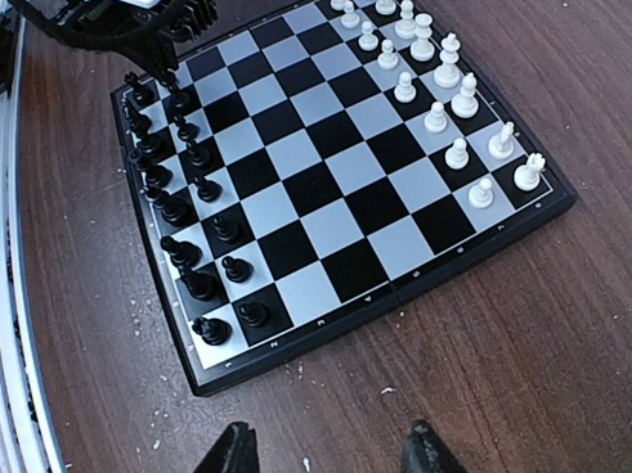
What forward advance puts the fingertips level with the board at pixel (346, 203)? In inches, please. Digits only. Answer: 7.9
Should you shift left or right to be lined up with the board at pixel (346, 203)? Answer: right
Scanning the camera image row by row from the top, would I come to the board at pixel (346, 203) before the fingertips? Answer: yes
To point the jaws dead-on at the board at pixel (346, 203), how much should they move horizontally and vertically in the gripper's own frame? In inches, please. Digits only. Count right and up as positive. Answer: [0.6, -1.0]
